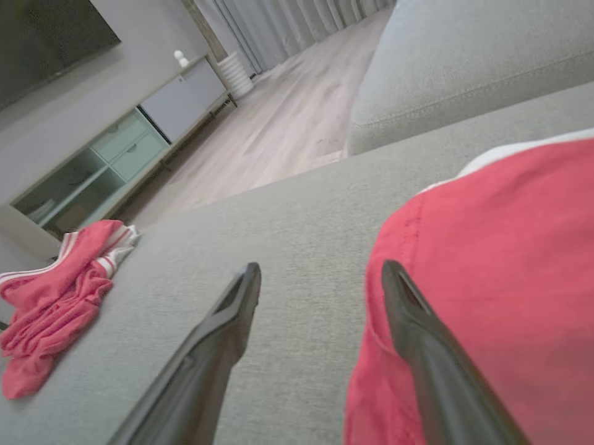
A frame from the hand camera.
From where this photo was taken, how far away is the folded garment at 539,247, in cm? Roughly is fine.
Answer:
It's roughly 9 centimetres from the lens.
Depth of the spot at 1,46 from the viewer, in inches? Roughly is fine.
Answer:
Estimated at 72 inches.
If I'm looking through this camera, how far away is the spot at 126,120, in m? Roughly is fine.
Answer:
Somewhere near 2.10 metres.
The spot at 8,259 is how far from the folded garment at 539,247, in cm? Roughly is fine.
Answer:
Around 241 centimetres, point to point.
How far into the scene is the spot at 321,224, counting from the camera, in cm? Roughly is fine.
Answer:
About 23 centimetres from the camera.
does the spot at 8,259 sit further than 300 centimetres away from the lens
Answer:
no
